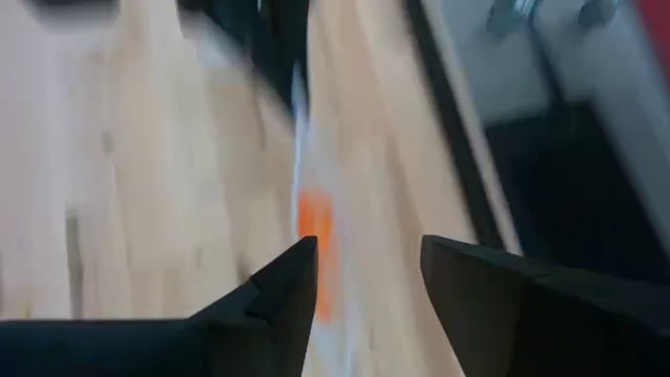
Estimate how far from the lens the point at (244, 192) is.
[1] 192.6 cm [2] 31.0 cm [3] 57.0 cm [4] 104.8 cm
[2] 31.0 cm
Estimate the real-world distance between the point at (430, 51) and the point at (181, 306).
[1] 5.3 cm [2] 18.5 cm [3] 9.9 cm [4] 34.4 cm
[4] 34.4 cm
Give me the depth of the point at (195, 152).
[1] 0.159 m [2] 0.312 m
[2] 0.312 m
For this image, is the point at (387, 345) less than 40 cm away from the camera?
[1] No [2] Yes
[2] Yes
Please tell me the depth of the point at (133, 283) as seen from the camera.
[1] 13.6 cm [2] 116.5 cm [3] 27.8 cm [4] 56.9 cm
[3] 27.8 cm
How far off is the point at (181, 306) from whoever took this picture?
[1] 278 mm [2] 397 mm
[1] 278 mm
